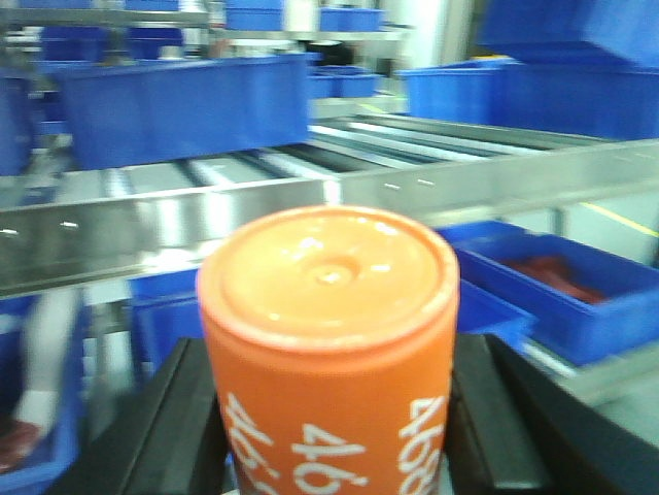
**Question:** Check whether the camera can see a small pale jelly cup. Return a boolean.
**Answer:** false

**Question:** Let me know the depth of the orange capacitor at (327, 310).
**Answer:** 78 millimetres

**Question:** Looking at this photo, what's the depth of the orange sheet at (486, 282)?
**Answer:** no orange sheet in this image

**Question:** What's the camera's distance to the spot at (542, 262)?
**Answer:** 1981 millimetres

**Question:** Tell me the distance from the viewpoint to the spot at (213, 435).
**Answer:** 91 millimetres

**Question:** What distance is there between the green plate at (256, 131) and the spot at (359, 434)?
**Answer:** no green plate in this image

